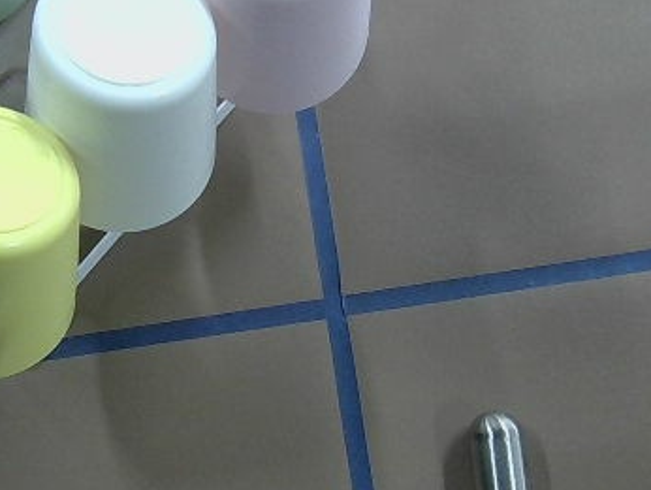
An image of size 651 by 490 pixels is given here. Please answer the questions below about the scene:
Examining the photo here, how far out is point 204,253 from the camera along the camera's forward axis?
41.8 cm

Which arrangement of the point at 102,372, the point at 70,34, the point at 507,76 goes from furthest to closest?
the point at 507,76
the point at 102,372
the point at 70,34

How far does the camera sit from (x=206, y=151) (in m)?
0.323

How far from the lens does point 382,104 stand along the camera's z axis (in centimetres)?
43.1

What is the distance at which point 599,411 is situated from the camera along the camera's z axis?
1.336ft

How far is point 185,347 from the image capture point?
0.410 m

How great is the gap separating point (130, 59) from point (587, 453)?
0.887 feet

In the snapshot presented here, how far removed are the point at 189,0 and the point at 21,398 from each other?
0.715 feet

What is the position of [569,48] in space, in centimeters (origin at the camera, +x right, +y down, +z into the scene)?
(11.6, -9.3, 43.7)

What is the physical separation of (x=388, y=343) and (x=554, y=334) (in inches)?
3.02

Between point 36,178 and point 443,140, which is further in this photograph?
point 443,140

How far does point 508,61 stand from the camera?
43.6 centimetres

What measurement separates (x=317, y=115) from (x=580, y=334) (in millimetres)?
161

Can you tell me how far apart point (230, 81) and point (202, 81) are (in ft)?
0.152

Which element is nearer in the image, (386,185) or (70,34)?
(70,34)

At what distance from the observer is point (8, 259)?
264mm

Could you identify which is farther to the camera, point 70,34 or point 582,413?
point 582,413

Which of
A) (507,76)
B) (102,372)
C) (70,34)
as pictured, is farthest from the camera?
(507,76)

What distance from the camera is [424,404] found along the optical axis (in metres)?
0.407

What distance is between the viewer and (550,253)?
42.0cm

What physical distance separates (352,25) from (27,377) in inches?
8.86

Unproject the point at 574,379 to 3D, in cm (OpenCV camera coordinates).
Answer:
(11.5, 6.2, 41.0)

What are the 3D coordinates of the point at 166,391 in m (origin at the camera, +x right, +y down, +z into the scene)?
(-0.075, 0.069, 0.406)
